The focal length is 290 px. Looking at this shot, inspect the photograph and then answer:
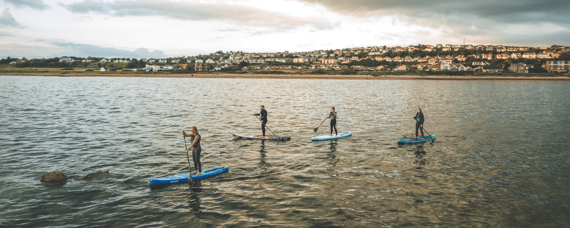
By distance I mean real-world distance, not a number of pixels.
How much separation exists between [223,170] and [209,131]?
10.7 meters

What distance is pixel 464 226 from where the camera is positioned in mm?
9562

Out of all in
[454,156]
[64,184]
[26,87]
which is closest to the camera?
[64,184]

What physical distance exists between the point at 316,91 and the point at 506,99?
127 feet

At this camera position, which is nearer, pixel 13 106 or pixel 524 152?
pixel 524 152

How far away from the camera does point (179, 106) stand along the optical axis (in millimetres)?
41062

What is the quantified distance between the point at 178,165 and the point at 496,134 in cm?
2495

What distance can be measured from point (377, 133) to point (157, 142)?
17047mm

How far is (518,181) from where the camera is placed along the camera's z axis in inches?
537

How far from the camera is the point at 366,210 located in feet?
34.4

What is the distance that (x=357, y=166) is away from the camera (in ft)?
50.8

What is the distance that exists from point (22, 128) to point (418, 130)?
32.5 meters

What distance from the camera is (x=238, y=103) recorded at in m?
45.7

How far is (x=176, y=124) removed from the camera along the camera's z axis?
27.5 meters

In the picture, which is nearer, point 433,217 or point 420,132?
point 433,217

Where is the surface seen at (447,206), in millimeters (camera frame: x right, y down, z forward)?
(6033, 3444, 10938)

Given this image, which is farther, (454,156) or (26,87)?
(26,87)

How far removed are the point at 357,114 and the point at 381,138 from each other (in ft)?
42.8

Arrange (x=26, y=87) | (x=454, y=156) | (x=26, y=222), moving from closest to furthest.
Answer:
(x=26, y=222), (x=454, y=156), (x=26, y=87)

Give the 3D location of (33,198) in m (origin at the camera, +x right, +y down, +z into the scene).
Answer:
(-9.68, 3.27, 11.32)

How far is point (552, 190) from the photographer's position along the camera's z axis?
12719 mm

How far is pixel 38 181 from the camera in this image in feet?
43.0

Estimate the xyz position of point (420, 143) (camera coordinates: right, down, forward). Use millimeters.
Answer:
(9668, 2129, 20969)
